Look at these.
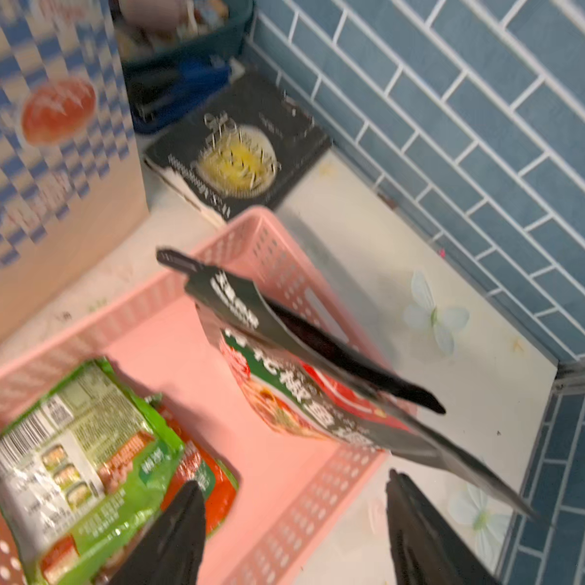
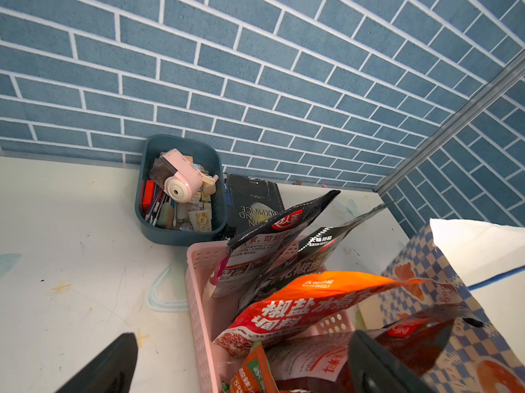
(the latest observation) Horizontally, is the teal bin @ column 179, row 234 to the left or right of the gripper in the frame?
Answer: Left
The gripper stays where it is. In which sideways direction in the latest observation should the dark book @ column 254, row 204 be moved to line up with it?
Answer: Left
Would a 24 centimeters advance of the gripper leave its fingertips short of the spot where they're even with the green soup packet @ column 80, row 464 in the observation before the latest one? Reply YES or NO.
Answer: NO
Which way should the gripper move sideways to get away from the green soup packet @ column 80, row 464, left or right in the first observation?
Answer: Right
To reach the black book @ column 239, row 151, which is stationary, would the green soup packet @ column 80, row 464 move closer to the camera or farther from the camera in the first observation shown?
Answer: Farther
